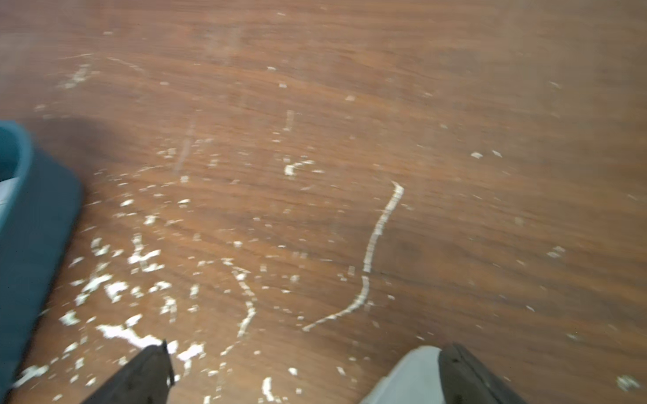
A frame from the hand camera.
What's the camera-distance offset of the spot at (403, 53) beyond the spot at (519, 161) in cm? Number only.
5.0
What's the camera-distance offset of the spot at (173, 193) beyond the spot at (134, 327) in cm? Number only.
4.0
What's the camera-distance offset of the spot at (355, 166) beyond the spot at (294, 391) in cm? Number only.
5.6
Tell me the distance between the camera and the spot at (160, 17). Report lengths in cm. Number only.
34.3
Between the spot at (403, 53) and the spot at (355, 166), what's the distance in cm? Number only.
12.1
